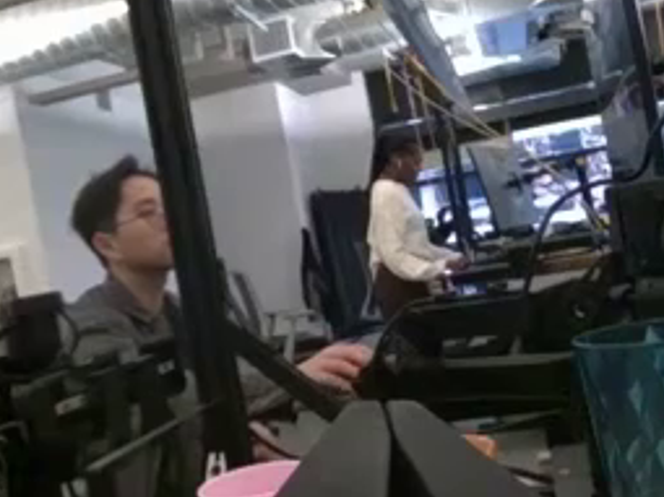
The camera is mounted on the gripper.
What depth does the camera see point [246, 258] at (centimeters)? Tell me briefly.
The camera is separated from point [246, 258] by 533.9 centimeters.
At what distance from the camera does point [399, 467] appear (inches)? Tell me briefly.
The camera sees point [399, 467] at a depth of 3.4 inches.
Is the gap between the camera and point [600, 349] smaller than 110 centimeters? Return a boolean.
True
